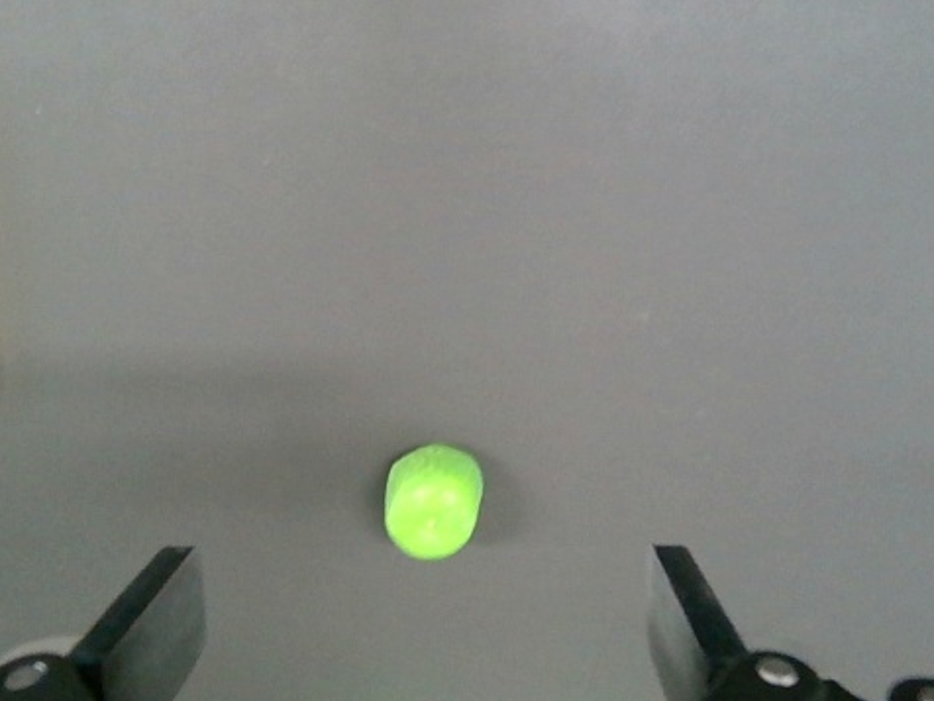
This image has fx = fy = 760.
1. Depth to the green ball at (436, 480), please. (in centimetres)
52.7
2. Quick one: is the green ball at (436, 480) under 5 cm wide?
no
